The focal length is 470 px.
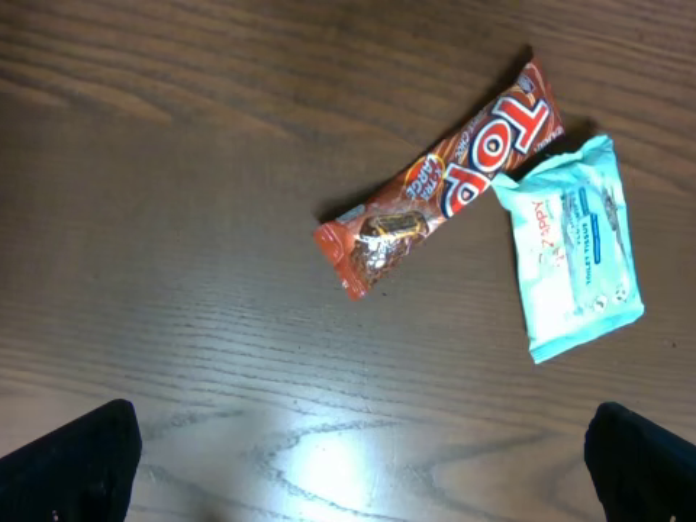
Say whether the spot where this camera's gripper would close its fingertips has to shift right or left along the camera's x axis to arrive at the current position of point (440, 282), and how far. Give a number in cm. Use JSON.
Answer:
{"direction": "right", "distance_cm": 6.0}

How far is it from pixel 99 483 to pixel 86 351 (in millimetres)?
252

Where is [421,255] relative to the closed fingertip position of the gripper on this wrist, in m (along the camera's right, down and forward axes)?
(0.047, -0.037, 0.215)

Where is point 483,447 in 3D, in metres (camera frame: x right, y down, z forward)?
(0.097, 0.134, 0.333)

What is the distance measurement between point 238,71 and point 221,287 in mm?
134

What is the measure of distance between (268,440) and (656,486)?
0.928 feet

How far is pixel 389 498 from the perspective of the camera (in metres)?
0.334

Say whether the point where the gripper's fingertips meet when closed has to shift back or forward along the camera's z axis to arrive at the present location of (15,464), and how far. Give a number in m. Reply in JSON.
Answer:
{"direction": "back", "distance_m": 0.027}

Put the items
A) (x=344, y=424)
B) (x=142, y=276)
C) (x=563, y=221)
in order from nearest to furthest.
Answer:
(x=563, y=221)
(x=142, y=276)
(x=344, y=424)

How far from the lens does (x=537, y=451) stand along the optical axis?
337 millimetres

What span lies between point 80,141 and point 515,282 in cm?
29.0

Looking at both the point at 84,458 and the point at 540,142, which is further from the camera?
the point at 540,142

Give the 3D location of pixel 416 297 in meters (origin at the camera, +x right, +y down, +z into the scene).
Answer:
(0.046, 0.025, 0.314)

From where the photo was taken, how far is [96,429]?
0.083m

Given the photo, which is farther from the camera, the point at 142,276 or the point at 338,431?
the point at 338,431

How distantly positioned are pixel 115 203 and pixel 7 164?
6.5cm

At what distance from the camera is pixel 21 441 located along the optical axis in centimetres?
30.9

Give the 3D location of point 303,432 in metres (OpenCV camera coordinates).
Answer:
(-0.030, 0.117, 0.322)

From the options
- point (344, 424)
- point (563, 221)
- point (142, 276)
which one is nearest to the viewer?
point (563, 221)

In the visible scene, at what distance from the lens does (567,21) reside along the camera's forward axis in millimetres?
296

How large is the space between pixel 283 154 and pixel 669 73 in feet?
0.856

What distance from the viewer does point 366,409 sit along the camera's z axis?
323 mm

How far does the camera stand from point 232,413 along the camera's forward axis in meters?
0.317

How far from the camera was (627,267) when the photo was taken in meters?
0.290

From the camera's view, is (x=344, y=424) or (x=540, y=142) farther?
(x=344, y=424)

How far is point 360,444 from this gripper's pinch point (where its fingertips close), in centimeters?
24.9

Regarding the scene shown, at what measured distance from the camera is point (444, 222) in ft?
1.020
